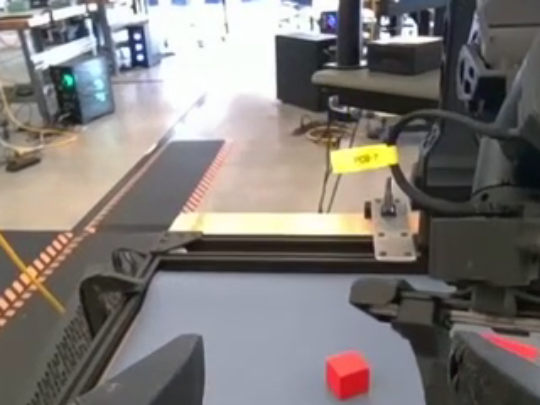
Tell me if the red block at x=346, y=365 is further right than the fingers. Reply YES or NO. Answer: YES
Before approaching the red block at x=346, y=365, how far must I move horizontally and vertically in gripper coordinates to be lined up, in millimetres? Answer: right by 55 millimetres and down by 197 millimetres
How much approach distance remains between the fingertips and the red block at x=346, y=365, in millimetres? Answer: 347 millimetres
